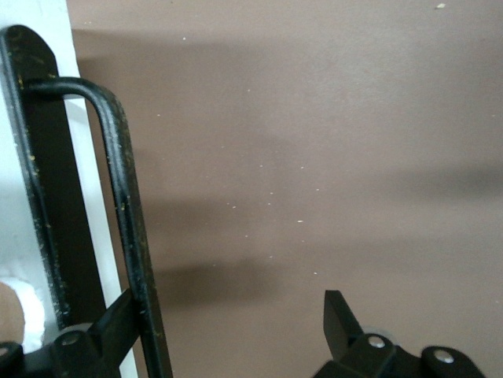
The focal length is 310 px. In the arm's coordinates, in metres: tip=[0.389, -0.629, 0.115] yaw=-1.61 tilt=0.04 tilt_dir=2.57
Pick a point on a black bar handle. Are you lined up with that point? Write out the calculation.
Black bar handle: at (126, 213)
Where the gripper would land: (245, 242)
Offset right in the image: about -0.042 m
Offset up in the image: about 0.058 m
Image right, in the arm's axes = (cos(yaw), sin(yaw)) = (cos(-1.61), sin(-1.61)) = (-0.039, -0.999)
Image up, in the arm's axes = (-sin(yaw), cos(yaw)) = (0.999, -0.039)
Move = offset right * image right + offset up * image up = -0.042 * (-0.039, -0.999) + 0.058 * (0.999, -0.039) = (0.060, 0.040) m
Target = tip + move = (0.389, -0.629) + (0.060, 0.040) = (0.449, -0.589) m
Distance to move = sqrt(0.060^2 + 0.040^2) = 0.072 m
Lined up (within 0.02 m)? 0.072 >= 0.02, so no
